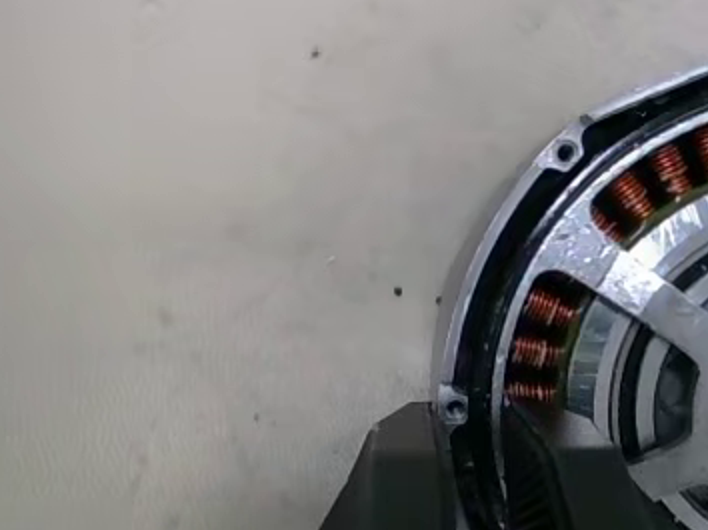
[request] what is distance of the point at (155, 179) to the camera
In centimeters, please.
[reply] 10.7 cm
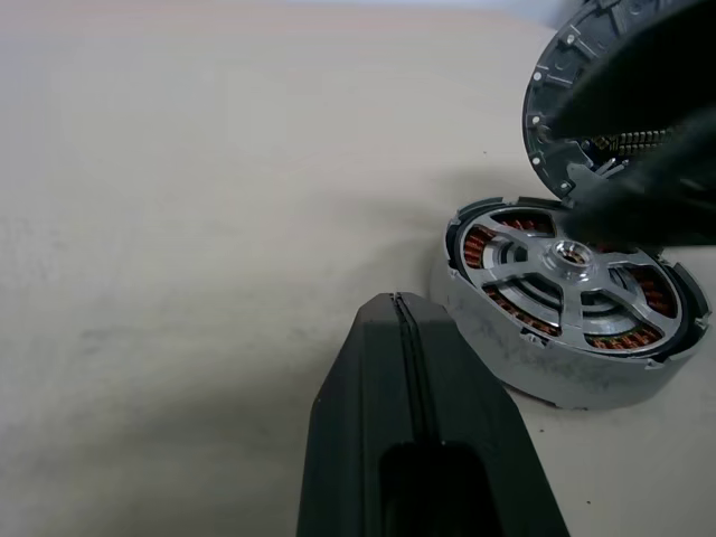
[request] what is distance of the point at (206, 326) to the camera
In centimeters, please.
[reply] 15.1 cm
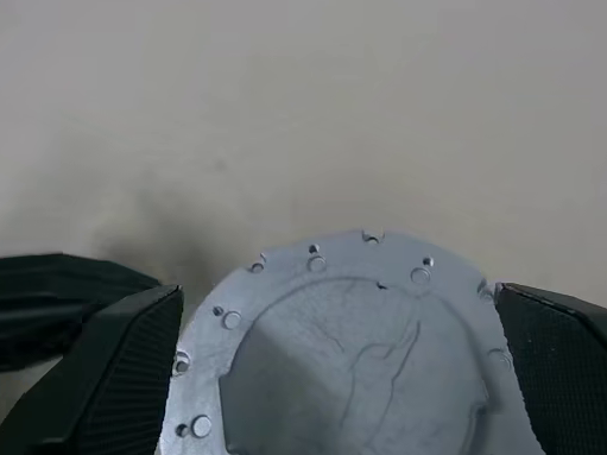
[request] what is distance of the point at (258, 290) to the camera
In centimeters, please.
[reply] 11.4 cm
